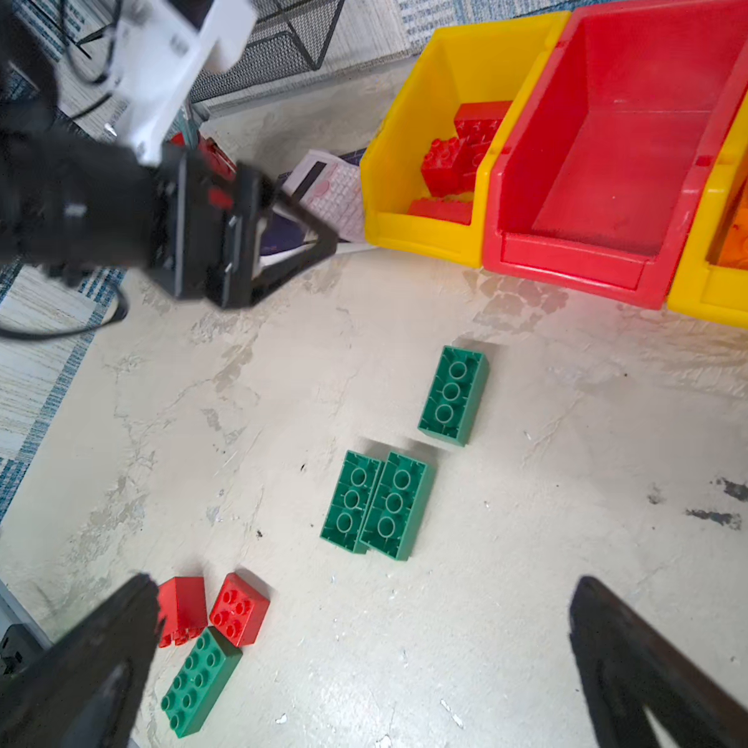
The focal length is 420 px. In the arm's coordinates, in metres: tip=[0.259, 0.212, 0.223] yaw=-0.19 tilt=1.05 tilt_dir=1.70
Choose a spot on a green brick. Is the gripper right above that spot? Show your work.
Green brick: at (198, 684)
Spot straight below the gripper: (521, 610)
Offset right in the image ~ -0.241 m
Offset up in the image ~ -0.043 m
Image right, in the arm's axes = (cos(yaw), sin(yaw)) = (cos(-0.19), sin(-0.19)) = (0.982, -0.189)
Image up, in the arm's axes = (-sin(yaw), cos(yaw)) = (0.189, 0.982)
Move = offset right * image right + offset up * image up = -0.241 * (0.982, -0.189) + (-0.043) * (0.189, 0.982) = (-0.245, 0.003) m
Goal = tip + move = (0.259, 0.212) + (-0.245, 0.003) = (0.014, 0.215) m
Distance to move = sqrt((-0.245)**2 + 0.003**2) = 0.245 m
Lined up (within 0.02 m)? 0.245 >= 0.02, so no
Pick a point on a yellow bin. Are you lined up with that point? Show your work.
Yellow bin: at (485, 60)
Spot straight below the gripper: (521, 610)
Offset right in the image ~ 0.053 m (as if seen from straight overhead; perspective puts the point's pixel left of the landing spot)
Offset up in the image ~ 0.396 m
Image right, in the arm's axes = (cos(yaw), sin(yaw)) = (cos(-0.19), sin(-0.19)) = (0.982, -0.189)
Image up, in the arm's axes = (-sin(yaw), cos(yaw)) = (0.189, 0.982)
Move = offset right * image right + offset up * image up = 0.053 * (0.982, -0.189) + 0.396 * (0.189, 0.982) = (0.127, 0.379) m
Goal = tip + move = (0.259, 0.212) + (0.127, 0.379) = (0.386, 0.591) m
Distance to move = sqrt(0.127**2 + 0.379**2) = 0.400 m
Lined up (within 0.02 m)? 0.400 >= 0.02, so no
